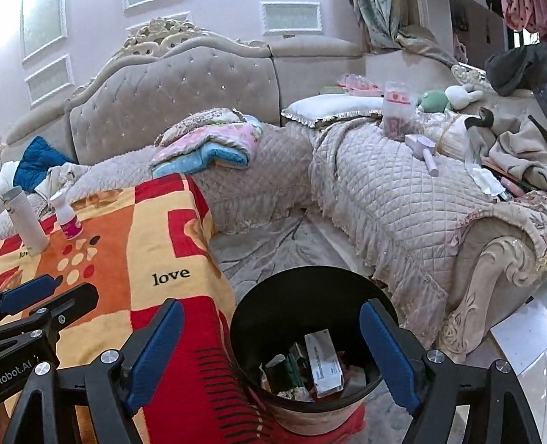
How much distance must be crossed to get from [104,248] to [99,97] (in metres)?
1.50

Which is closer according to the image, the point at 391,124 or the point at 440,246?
the point at 440,246

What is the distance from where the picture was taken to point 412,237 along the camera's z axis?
2.112 ft

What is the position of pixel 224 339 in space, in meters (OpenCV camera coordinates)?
(-0.057, 0.137, 0.282)

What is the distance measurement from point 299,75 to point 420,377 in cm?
192.2

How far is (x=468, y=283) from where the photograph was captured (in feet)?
1.64

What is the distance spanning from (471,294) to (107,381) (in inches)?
26.84

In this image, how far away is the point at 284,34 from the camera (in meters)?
1.60

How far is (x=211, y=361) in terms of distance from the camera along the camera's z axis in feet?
0.78

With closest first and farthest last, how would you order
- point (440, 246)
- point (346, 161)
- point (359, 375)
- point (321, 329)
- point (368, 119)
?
point (359, 375), point (321, 329), point (440, 246), point (346, 161), point (368, 119)

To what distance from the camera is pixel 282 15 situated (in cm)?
152.2

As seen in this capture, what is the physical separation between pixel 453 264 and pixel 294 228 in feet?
2.69

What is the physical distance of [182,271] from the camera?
1.149 feet

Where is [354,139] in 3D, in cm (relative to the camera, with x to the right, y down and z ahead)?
(35.7, -36.7, 107.4)

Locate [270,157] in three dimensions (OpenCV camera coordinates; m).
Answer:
(-0.012, -0.298, 1.178)

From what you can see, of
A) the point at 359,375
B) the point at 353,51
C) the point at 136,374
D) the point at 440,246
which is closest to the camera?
the point at 136,374

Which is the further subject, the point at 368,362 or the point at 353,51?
the point at 353,51

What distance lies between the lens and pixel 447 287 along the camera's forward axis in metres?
0.54

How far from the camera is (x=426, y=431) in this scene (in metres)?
0.04

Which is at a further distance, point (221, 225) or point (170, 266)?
point (221, 225)

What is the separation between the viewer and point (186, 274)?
347 millimetres

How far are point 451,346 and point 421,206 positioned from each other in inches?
15.62

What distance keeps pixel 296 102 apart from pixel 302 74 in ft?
0.84
